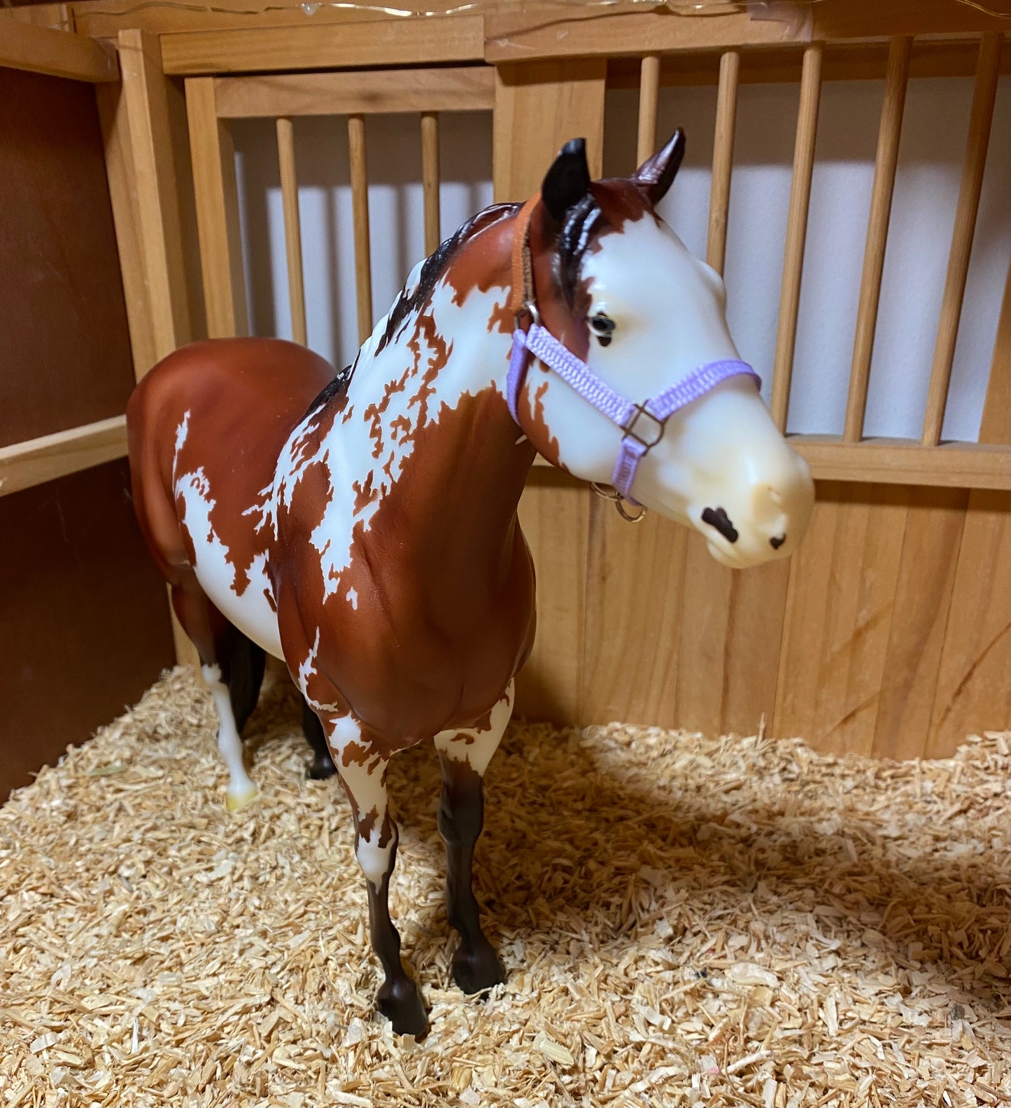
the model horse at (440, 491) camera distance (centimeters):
29
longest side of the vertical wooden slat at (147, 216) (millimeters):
258
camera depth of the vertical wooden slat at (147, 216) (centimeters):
45
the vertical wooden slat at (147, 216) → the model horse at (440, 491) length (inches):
9
